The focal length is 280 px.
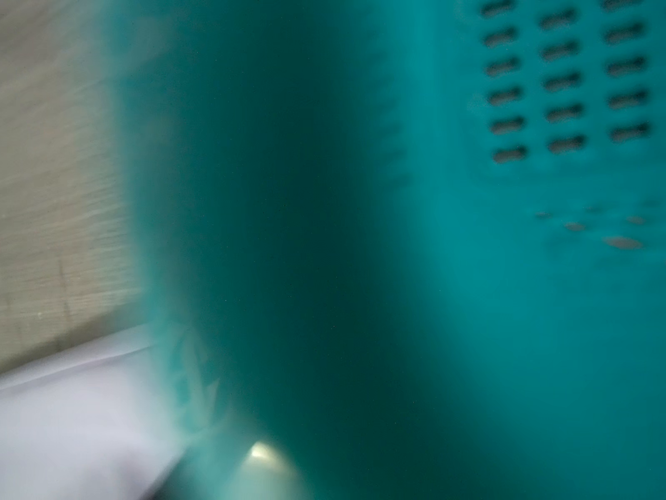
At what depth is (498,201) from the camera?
0.106 m

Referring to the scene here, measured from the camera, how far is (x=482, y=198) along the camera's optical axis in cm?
10.7

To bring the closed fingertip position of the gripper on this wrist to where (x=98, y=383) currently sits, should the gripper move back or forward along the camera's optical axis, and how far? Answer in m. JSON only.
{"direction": "forward", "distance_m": 0.053}

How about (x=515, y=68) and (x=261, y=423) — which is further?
(x=261, y=423)

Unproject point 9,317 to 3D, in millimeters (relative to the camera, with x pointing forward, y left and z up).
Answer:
(164, 220, -43)

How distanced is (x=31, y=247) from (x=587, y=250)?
0.279 metres

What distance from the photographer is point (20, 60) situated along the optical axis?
147 millimetres

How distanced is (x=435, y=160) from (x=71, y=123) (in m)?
0.191

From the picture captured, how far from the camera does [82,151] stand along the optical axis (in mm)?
141

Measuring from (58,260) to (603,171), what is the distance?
25.6 cm

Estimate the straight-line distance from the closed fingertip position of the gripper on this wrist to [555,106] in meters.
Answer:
0.121

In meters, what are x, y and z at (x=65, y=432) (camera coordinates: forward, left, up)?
(0.154, 0.166, -0.106)

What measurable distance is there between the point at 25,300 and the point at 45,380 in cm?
5.0

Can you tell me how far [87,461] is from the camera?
0.489ft

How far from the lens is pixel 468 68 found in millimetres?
102

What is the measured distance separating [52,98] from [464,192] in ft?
0.726

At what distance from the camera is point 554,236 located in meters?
0.104

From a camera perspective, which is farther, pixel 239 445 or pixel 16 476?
pixel 16 476

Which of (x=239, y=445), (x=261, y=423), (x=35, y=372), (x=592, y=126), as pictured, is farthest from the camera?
(x=35, y=372)

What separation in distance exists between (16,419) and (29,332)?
60 millimetres

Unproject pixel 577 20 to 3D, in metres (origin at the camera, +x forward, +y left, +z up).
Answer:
(0.092, -0.071, 0.063)

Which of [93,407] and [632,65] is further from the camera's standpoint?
[93,407]

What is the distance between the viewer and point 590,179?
0.326 ft

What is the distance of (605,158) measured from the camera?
9.7 centimetres

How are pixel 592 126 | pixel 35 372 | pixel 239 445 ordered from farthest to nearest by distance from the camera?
1. pixel 35 372
2. pixel 592 126
3. pixel 239 445

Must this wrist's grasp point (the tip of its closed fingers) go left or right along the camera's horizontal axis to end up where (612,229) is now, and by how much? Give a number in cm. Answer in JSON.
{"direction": "right", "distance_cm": 9.8}

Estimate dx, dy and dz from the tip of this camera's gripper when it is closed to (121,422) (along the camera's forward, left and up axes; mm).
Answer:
(49, 108, -39)
